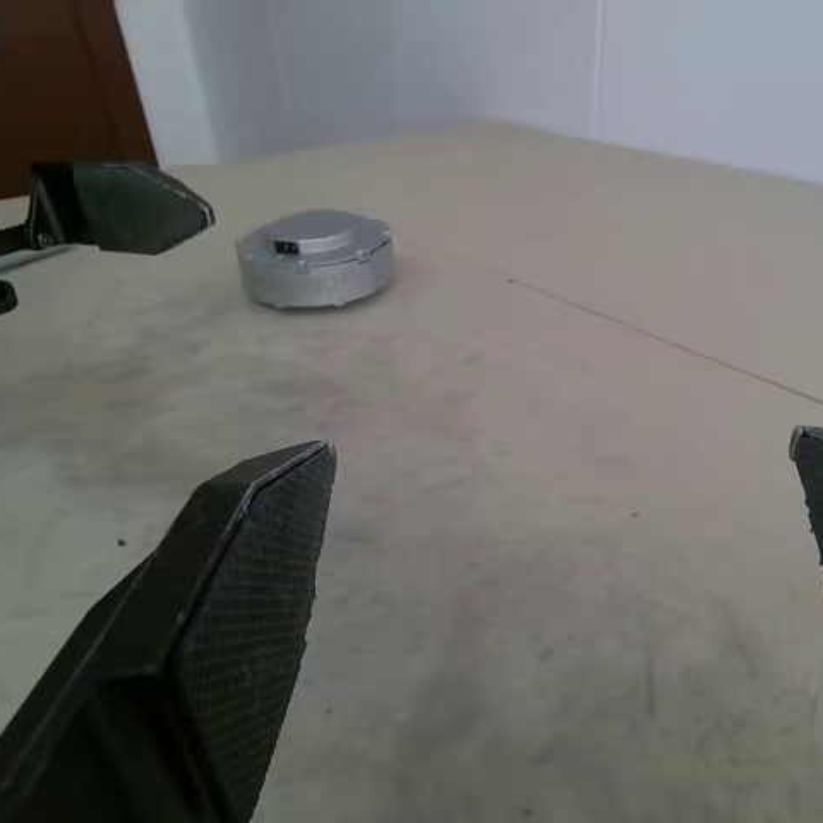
(1) Not the length, the width: how wide is the motor housing at column 316, row 261, in m? Roughly is fine. Tell me briefly.
Solution: I'd estimate 0.09 m.
(2) What's the distance to the motor housing at column 316, row 261 from the camera position, in m? Roughly is fine. Tell me briefly.
Solution: It's 0.39 m away.
